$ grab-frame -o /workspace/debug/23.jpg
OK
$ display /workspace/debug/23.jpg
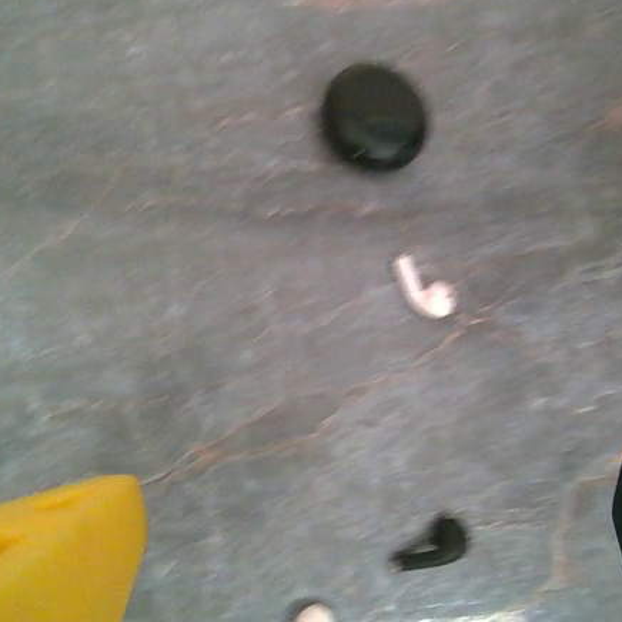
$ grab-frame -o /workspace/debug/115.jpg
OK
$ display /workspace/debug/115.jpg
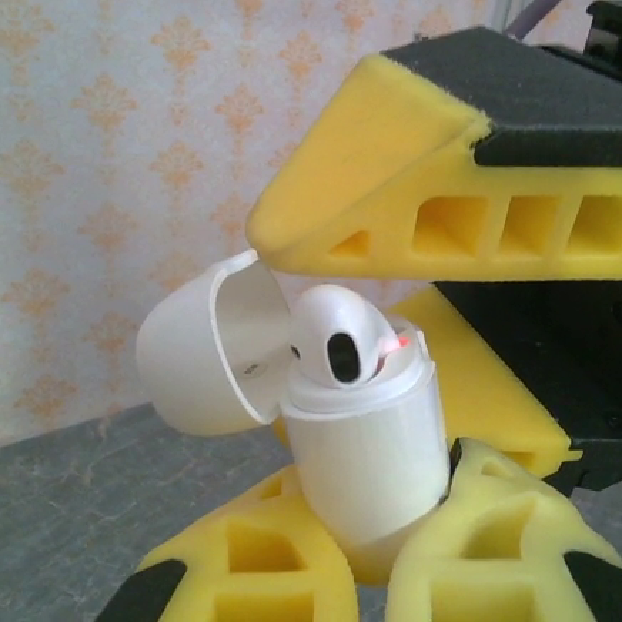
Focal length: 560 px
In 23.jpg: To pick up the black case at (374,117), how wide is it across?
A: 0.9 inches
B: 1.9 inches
B
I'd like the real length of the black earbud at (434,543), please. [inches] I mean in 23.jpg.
1.2 inches
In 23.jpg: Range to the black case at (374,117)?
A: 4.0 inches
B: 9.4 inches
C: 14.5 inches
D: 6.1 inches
B
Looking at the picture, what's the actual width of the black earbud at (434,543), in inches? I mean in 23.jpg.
0.6 inches
